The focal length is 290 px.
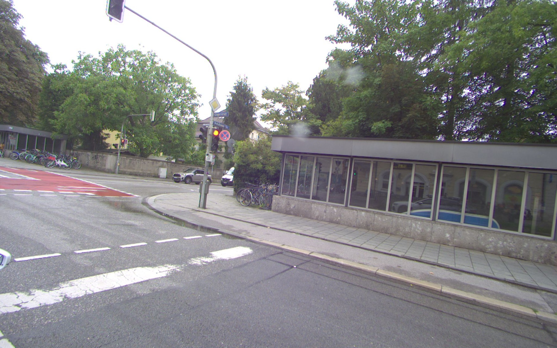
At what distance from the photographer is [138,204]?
10590 mm

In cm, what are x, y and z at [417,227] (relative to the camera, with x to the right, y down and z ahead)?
(443, 141, 918)

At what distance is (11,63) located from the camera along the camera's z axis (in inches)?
1443

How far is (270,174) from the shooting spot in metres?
17.0

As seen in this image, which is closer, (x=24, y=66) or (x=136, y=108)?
(x=136, y=108)

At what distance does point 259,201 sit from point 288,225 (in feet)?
10.1

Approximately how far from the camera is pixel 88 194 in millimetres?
11408

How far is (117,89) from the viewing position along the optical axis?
25112 mm

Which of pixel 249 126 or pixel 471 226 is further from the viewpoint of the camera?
pixel 249 126

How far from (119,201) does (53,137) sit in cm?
2439

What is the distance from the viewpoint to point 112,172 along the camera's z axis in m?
27.3

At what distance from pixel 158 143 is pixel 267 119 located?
50.7 feet

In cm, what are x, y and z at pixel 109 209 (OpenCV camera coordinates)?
(-529, 82, 890)

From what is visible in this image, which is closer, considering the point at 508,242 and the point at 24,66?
the point at 508,242

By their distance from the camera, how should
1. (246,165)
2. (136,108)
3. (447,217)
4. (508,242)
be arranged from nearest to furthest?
(508,242)
(447,217)
(246,165)
(136,108)

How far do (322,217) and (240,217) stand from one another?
312 cm

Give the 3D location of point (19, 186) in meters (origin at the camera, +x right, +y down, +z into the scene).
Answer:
(-9.82, 0.18, 10.81)

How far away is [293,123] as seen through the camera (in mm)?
21826

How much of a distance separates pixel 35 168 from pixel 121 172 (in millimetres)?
6690

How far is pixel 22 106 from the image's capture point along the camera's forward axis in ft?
121

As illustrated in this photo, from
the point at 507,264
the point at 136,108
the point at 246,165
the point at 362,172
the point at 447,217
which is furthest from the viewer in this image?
the point at 136,108

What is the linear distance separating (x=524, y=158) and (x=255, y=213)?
843 cm

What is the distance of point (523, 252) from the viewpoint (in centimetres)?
780
